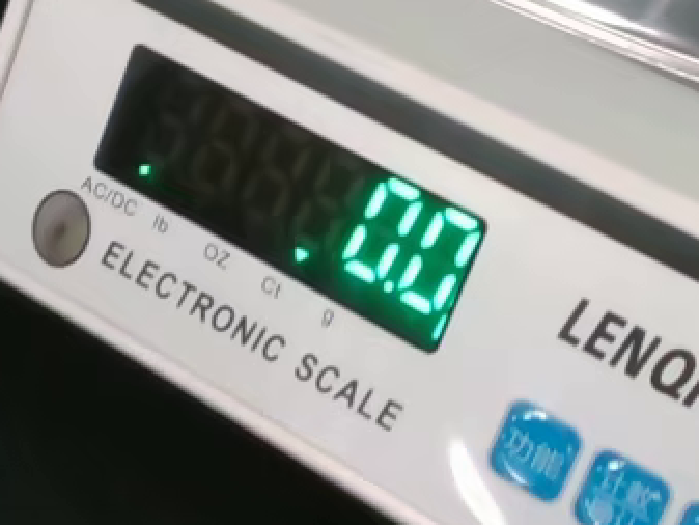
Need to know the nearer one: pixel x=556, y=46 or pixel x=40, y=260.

pixel x=556, y=46

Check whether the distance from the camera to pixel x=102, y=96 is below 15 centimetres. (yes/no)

no

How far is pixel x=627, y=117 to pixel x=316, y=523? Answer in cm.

roughly 9.9 centimetres

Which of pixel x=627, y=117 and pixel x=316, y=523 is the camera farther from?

pixel x=316, y=523

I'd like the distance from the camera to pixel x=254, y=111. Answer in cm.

roughly 22.6 centimetres

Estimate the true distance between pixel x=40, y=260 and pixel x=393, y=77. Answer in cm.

roughly 8.1 centimetres

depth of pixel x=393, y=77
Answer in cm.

roughly 21.4 centimetres

